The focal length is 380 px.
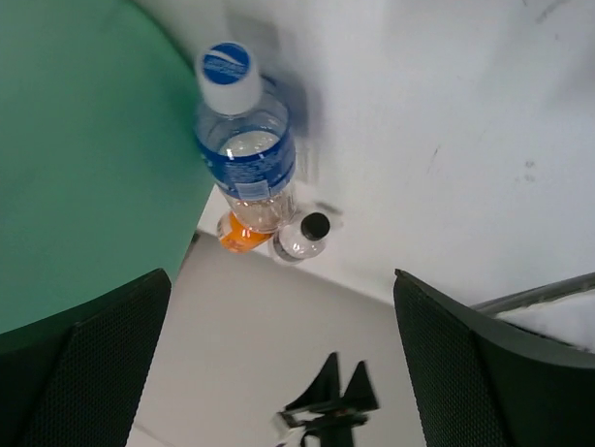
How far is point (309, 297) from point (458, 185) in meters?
0.813

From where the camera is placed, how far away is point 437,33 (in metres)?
0.158

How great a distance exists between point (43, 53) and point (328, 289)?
0.916m

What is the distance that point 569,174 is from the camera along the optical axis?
0.673 feet

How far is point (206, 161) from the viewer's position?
24.7 centimetres

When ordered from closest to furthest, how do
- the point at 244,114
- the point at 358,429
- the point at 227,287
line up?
the point at 244,114
the point at 358,429
the point at 227,287

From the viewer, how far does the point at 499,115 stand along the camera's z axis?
0.187 meters

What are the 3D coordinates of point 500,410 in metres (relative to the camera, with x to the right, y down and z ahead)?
(0.038, 0.035, 0.070)

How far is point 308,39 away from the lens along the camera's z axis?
193mm

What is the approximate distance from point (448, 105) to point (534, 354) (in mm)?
157

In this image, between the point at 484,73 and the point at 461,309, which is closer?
the point at 461,309

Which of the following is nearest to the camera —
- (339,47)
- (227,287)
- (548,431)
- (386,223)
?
(548,431)

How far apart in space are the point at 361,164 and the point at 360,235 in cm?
19.5

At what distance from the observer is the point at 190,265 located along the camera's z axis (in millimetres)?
1114

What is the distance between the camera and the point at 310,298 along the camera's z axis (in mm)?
1041

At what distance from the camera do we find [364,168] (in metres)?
0.303

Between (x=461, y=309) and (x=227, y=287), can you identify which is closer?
(x=461, y=309)

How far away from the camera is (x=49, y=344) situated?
0.077 metres

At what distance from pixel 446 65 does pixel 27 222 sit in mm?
217

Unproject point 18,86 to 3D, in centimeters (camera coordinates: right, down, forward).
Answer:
(-13.9, -6.8, 18.8)

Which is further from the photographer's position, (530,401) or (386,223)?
(386,223)

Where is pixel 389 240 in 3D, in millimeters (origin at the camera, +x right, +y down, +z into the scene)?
(111, 21, 458)

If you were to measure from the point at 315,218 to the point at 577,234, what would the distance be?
0.789 ft
